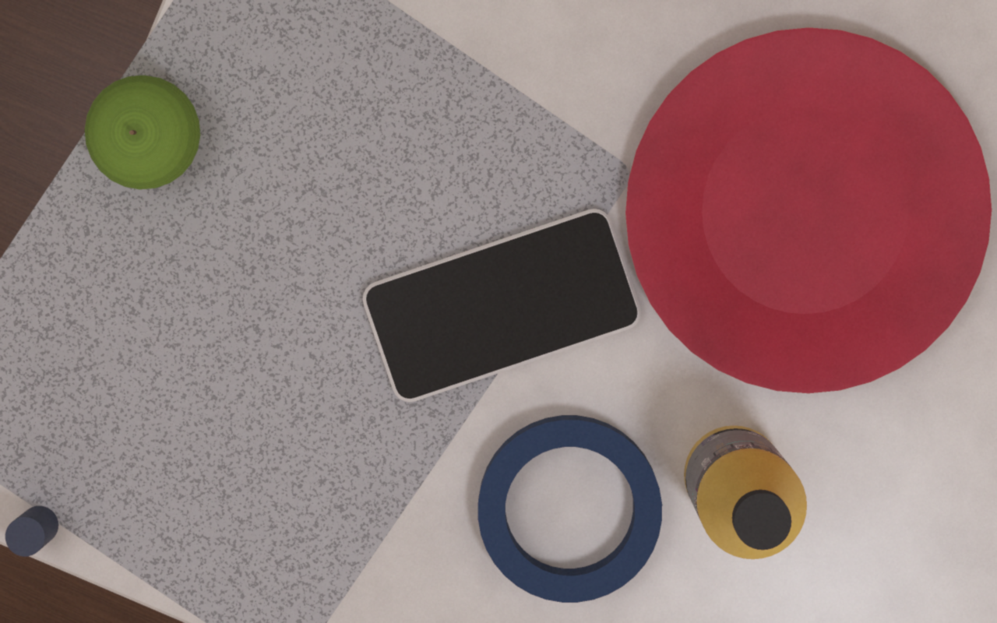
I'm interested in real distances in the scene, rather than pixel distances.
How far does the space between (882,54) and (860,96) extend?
0.092 feet

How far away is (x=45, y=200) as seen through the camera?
1439 millimetres

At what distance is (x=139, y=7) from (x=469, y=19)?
81.5 cm

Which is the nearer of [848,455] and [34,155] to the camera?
[848,455]

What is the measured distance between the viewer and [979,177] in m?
1.416

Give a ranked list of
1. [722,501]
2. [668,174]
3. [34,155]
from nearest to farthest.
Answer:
[722,501] < [668,174] < [34,155]

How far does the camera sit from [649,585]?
1.453 m

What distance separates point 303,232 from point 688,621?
0.325 meters

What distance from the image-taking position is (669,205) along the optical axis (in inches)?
56.10

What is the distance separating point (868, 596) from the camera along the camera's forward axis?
57.20 inches

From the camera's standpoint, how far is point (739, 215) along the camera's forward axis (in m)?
1.432

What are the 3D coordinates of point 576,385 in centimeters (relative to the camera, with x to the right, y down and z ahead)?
(4.6, 4.4, 144.5)

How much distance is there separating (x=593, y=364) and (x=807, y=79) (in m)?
0.209

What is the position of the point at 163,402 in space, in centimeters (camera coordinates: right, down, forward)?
(-19.8, 5.4, 144.7)

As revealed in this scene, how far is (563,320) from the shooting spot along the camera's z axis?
1.433 metres

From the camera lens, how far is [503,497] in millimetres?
1426

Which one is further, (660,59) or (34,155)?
(34,155)
